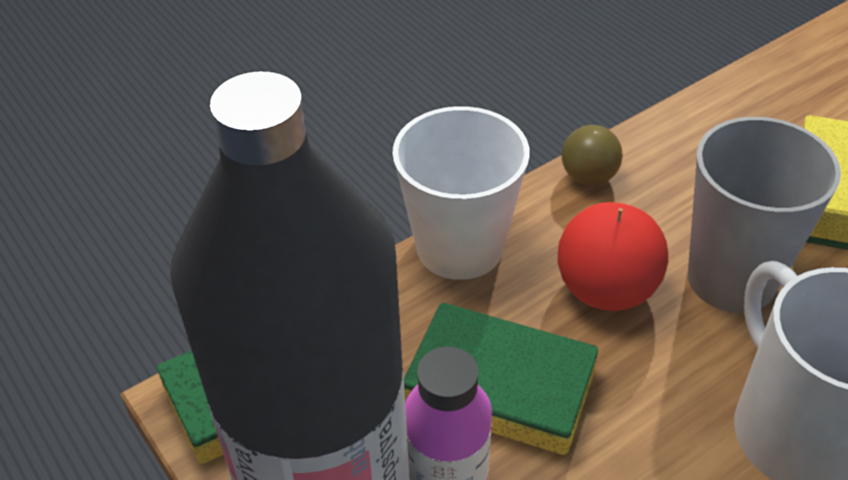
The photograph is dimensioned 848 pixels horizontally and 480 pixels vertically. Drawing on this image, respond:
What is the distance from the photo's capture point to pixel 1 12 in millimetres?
2191

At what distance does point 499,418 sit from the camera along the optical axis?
59.6 cm

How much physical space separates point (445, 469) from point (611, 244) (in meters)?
0.188

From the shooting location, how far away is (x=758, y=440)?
1.896 ft

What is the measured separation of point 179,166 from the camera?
1847mm

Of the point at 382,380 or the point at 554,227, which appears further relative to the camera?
the point at 554,227

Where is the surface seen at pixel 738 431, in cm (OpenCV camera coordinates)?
(18.6, 11.4, 60.1)

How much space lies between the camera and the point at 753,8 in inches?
84.63

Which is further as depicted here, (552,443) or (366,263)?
(552,443)

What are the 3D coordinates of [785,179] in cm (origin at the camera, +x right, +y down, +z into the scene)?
(23.3, -3.9, 65.3)

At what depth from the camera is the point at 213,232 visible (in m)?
0.361

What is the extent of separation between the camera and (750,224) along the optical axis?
59.6cm

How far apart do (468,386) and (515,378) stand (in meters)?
0.118

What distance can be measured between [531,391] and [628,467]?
0.233 ft

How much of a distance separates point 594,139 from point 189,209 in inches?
46.24

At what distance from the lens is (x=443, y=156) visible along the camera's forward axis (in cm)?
69.6

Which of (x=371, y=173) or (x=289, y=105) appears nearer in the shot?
(x=289, y=105)
